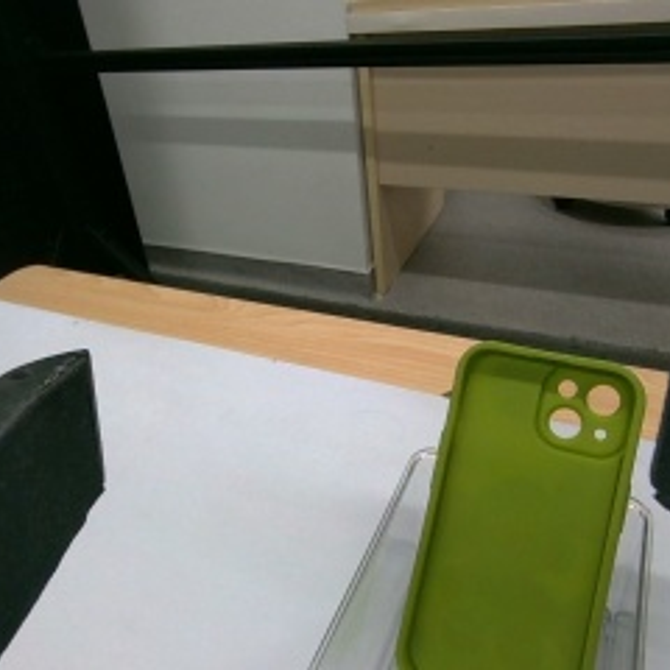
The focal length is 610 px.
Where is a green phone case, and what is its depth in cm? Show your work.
Location: (526, 506)
Edge pixels: (432, 499), (618, 537)
Span in pixels = sqrt((618 - 432)^2 + (537 - 499)^2) = 190 px
Physical span: about 7.4 cm
Depth = focal length * physical span / span in pixels = 610 * 7.4 / 190 = 23.8 cm
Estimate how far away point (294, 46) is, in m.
1.070
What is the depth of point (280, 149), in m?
1.539
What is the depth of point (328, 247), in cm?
165.7
